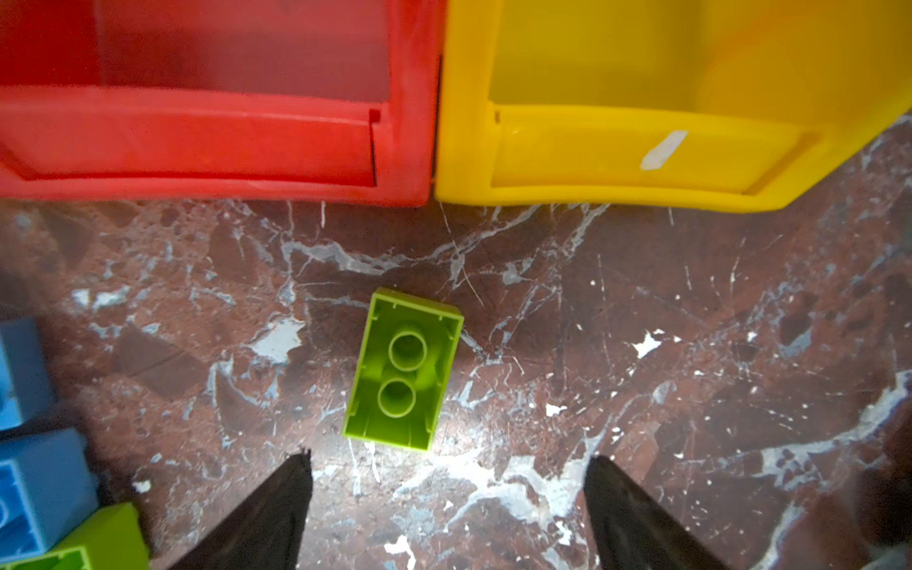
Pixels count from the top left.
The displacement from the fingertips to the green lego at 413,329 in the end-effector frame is 9 millimetres left, 25 millimetres up and 31 millimetres forward.
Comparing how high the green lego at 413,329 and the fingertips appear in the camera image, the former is higher.
